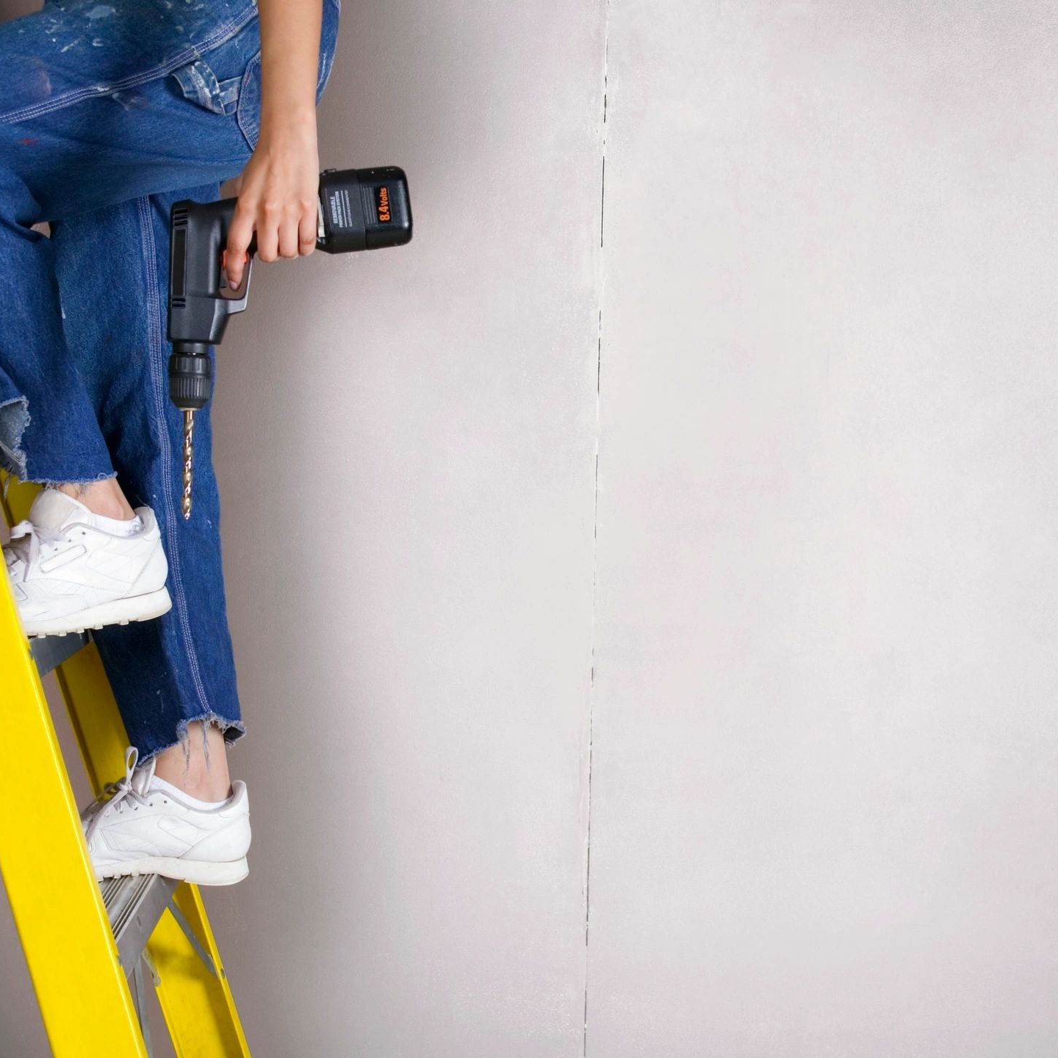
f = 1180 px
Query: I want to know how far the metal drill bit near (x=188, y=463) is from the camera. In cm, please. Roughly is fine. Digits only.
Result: 100
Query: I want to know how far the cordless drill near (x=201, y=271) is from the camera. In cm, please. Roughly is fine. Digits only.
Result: 96
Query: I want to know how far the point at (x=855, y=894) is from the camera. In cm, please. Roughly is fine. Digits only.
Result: 144
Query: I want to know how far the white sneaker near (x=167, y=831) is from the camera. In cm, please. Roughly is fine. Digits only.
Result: 104
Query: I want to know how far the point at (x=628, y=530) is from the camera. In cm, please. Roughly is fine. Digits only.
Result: 140
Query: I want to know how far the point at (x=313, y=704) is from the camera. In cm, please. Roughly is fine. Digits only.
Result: 144
